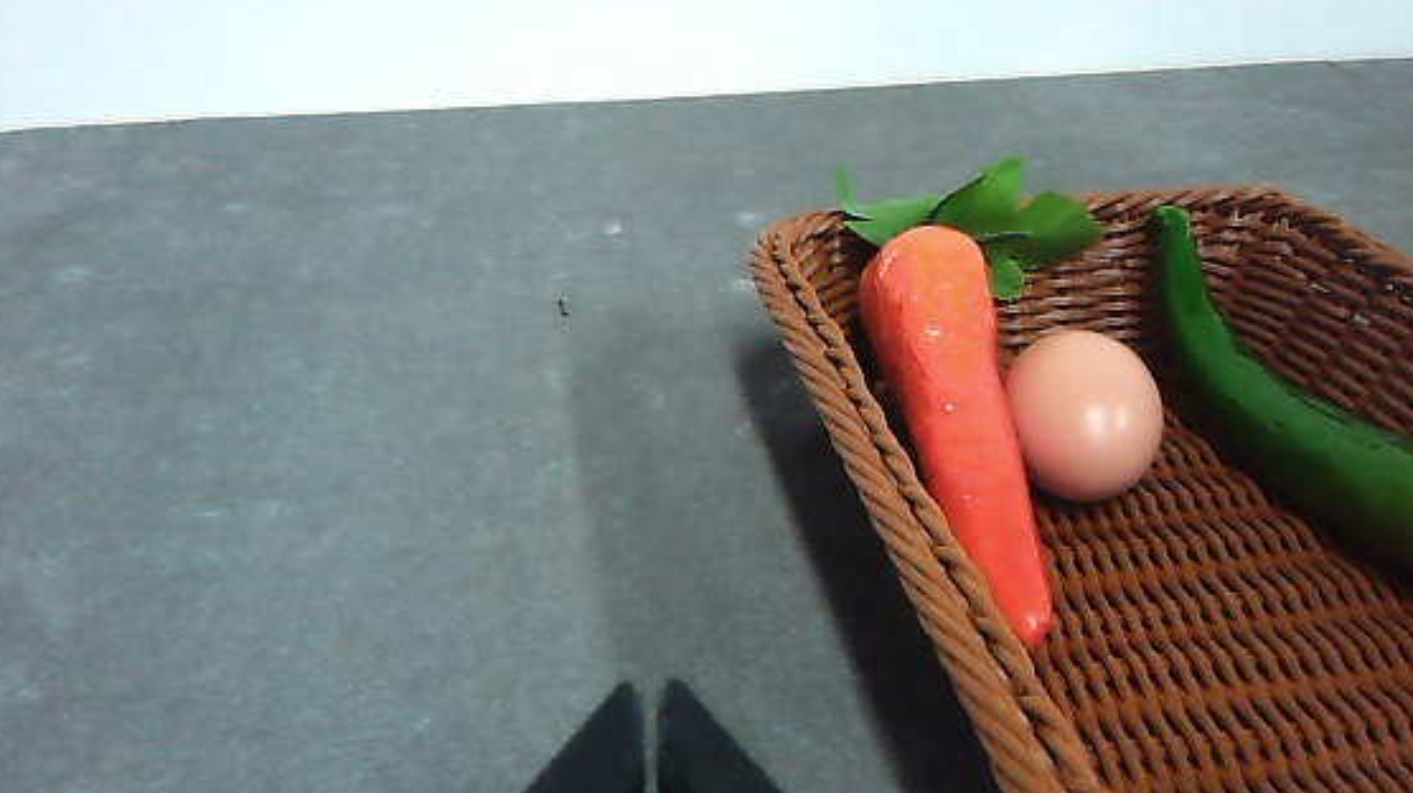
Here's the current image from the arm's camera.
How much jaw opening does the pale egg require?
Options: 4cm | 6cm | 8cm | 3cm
4cm
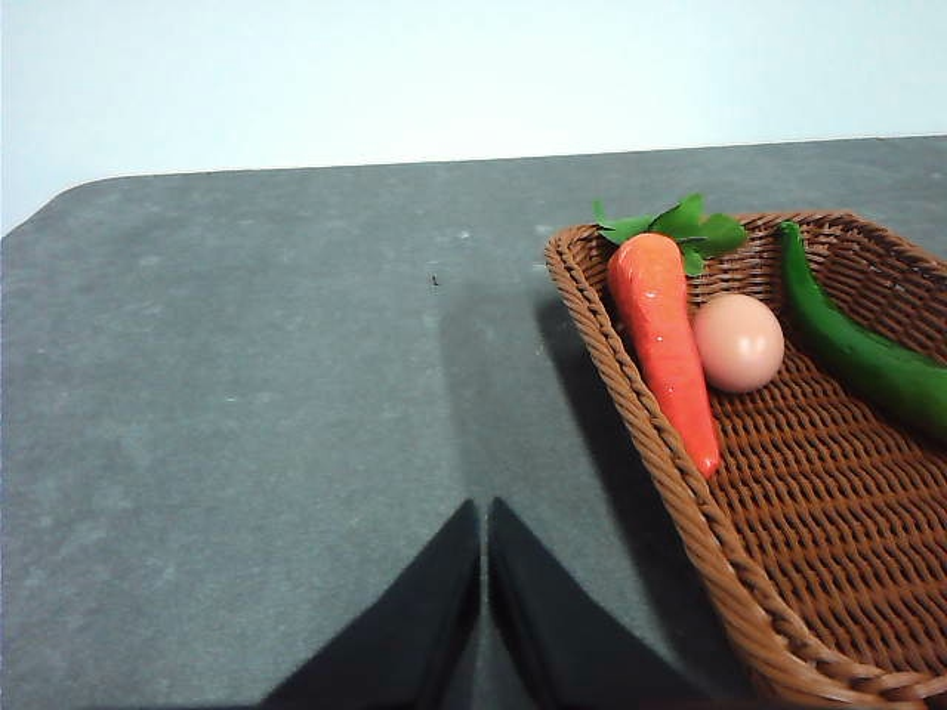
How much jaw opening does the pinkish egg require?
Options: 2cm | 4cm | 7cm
4cm
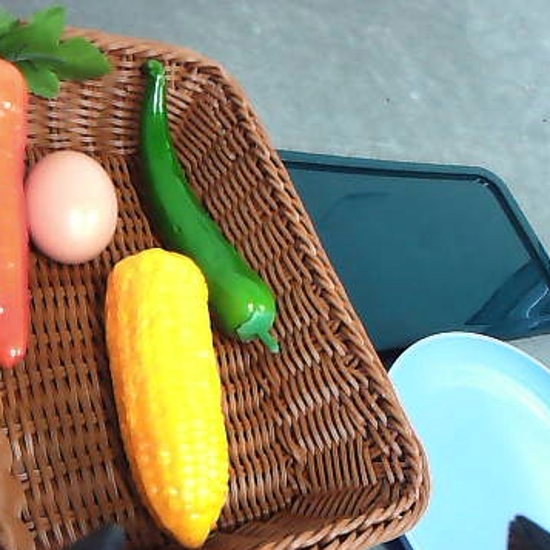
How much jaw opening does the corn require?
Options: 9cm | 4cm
4cm
